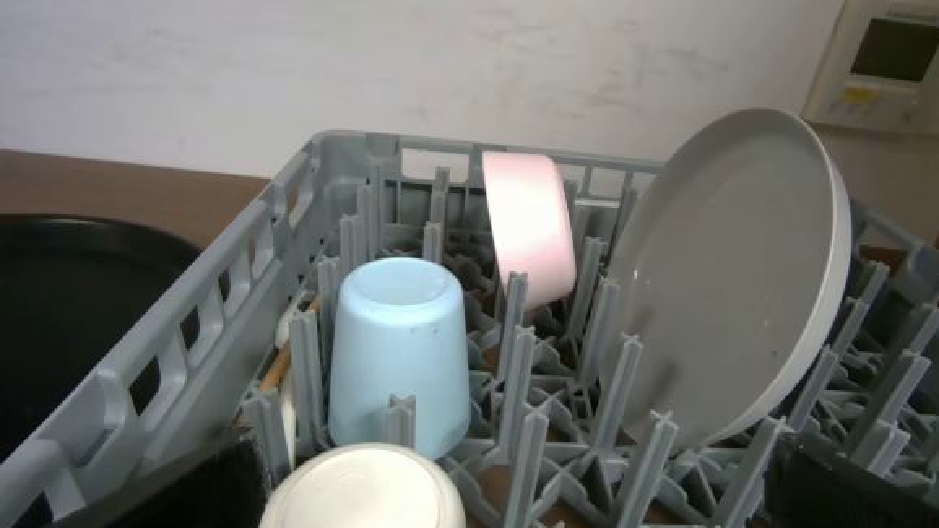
- how far sideways is the blue cup at (398, 346) from the tool tip
Use mm.
- From here, 51 millimeters to the left.
- How much left-right adjustment before the fingers are lined up with the small white cup at (366, 504), in mm?
- Probably 42 millimeters to the left.
- How much lateral travel brings the tool tip in line with the grey rack at (921, 426), in mm?
- Close to 259 millimeters to the right.
- What forward distance along the tool axis separates the fingertips from the blue cup at (398, 346), in mm?
- 121 millimeters along the approach axis.
- In the gripper's frame, what's the up/down move from the current aim to the small white cup at (366, 504), in mm?
- Shift 50 millimeters down to line up.
- Moving forward 100 millimeters along where it's aimed, does the hand stay short of the grey rack at (921, 426)?
- Yes.
- How much approach distance remains between the fingertips and the small white cup at (366, 504), in mm?
- Close to 33 millimeters.
